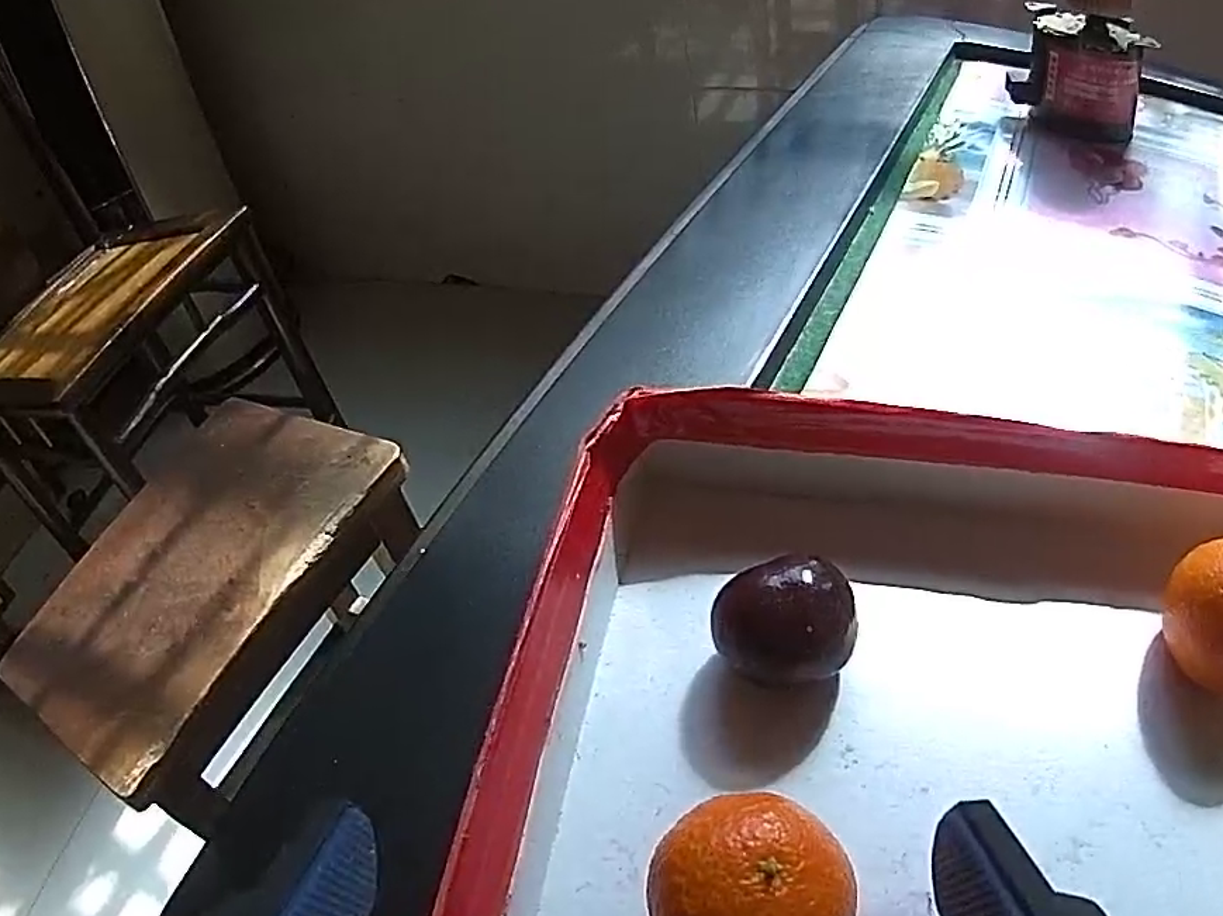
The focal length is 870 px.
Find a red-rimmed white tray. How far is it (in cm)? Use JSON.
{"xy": [521, 736], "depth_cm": 16.3}
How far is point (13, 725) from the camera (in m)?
1.147
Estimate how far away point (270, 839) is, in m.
0.188
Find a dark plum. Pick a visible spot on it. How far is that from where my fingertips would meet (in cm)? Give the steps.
Where the fingertips would meet: at (652, 803), depth ≈ 13.1 cm
Dark plum: at (784, 618), depth ≈ 17.3 cm
Ahead = object depth − fingertip depth = 17.3 − 13.1 = 4.2 cm
Right of the fingertips ≈ 2.7 cm
Down from the fingertips ≈ -2.7 cm
Distance = √(ahead² + right² + down²) = √(4.2² + 2.7² + (-2.7)²) = 5.7 cm
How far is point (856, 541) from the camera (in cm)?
20.5
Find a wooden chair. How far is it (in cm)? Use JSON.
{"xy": [72, 286], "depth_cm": 107.3}
